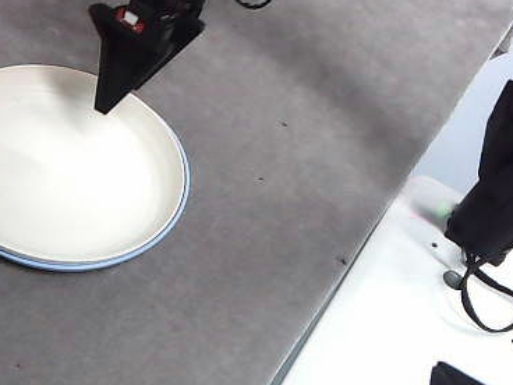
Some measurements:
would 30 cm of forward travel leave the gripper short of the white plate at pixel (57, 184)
yes
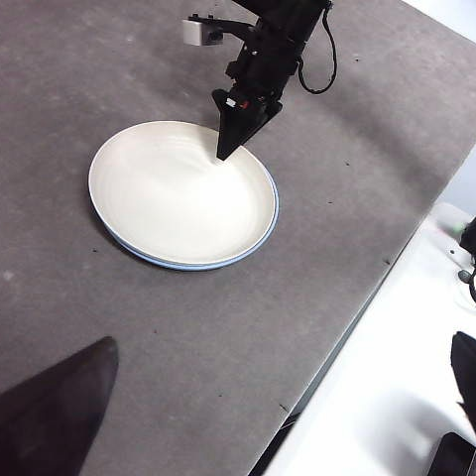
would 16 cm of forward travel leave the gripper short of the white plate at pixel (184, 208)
yes
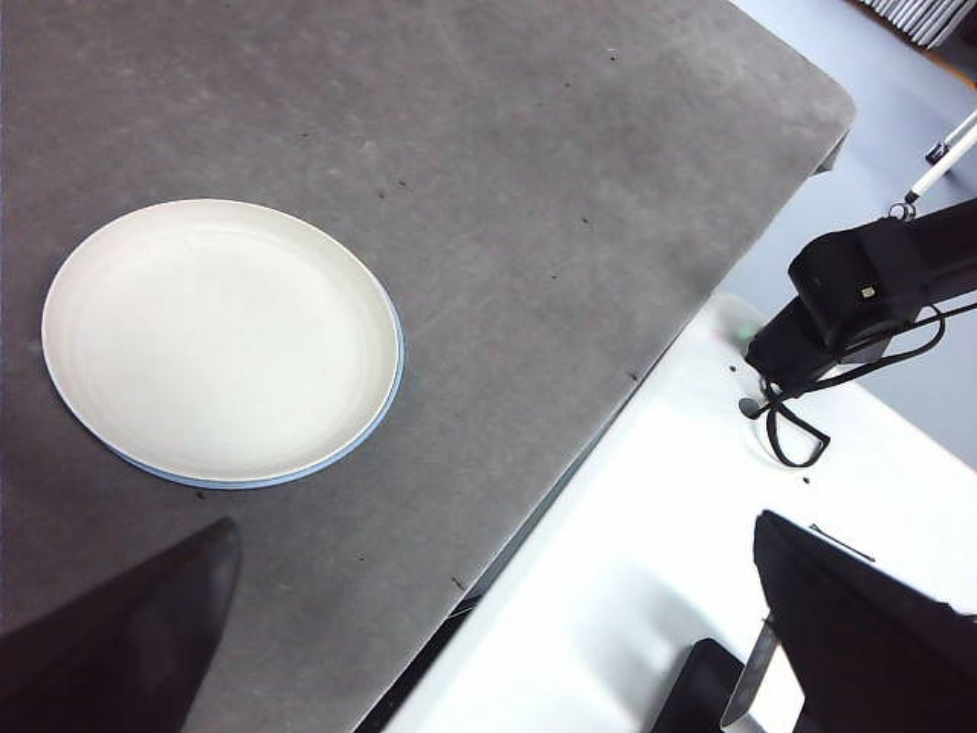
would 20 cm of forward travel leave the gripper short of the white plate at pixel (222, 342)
yes
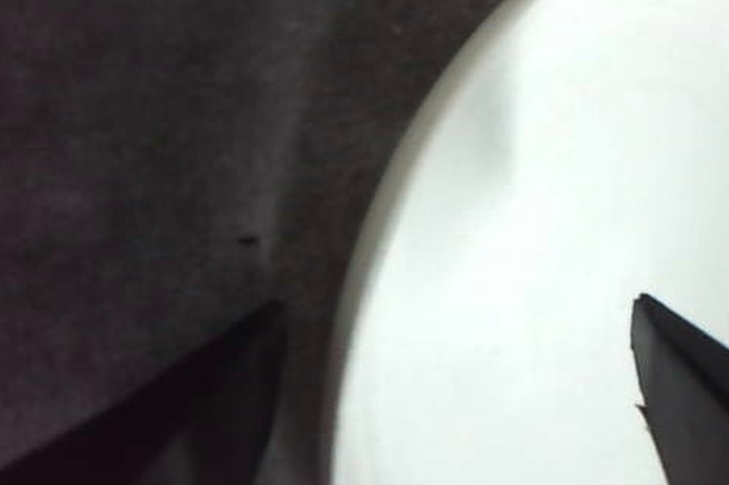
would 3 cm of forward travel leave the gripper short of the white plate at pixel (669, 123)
yes
